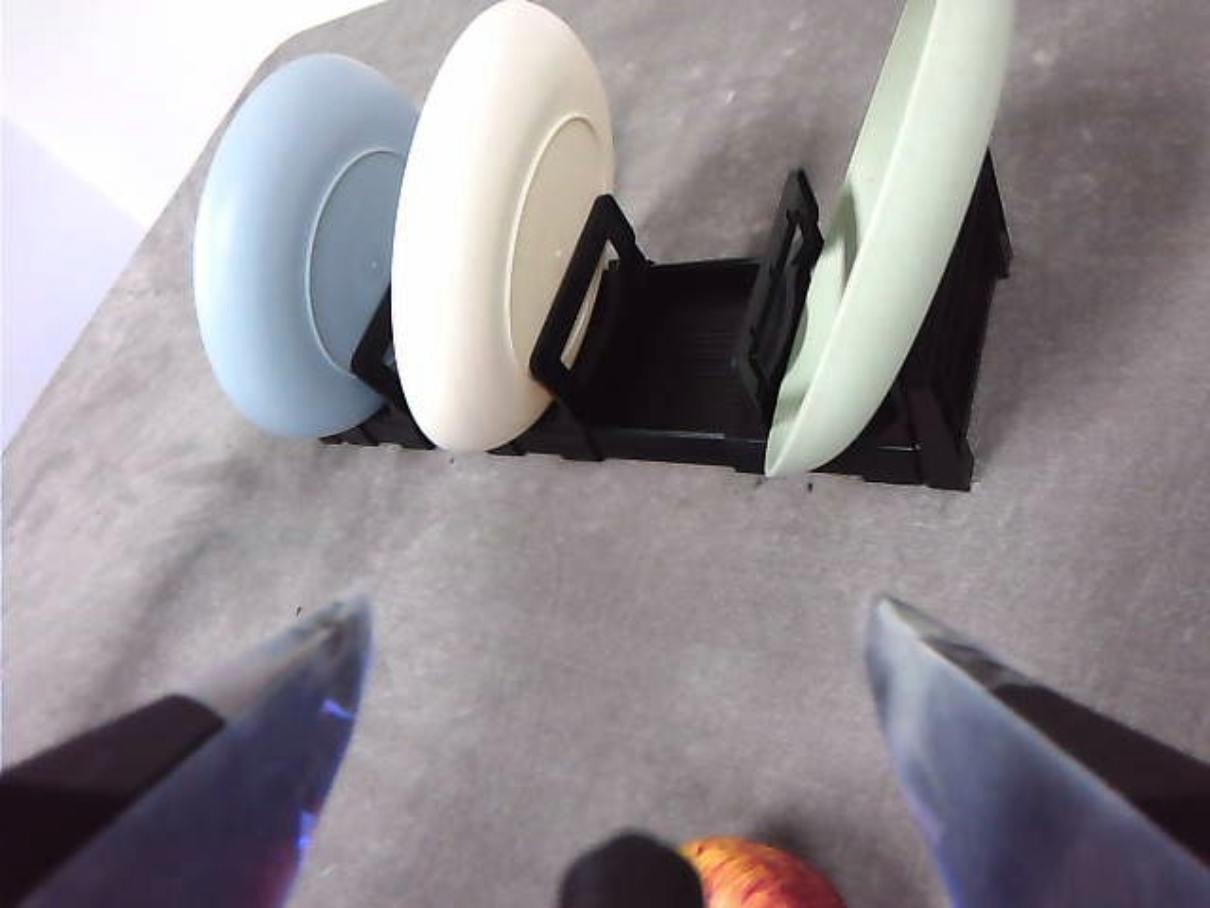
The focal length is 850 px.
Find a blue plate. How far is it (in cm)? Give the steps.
Pixel: (284, 246)
Opposite edges: (274, 432), (319, 54)
Span in pixels = √((319 - 274)² + (432 - 54)²) = 381 px
Physical span ≈ 18.6 cm
Depth = focal length × physical span / span in pixels = 850 × 18.6 / 381 = 41.5 cm
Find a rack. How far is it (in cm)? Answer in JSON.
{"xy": [681, 360], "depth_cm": 44.0}
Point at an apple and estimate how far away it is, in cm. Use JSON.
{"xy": [764, 874], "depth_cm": 24.9}
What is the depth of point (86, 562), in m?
0.62
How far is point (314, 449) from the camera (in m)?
0.56
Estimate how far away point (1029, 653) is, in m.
0.30
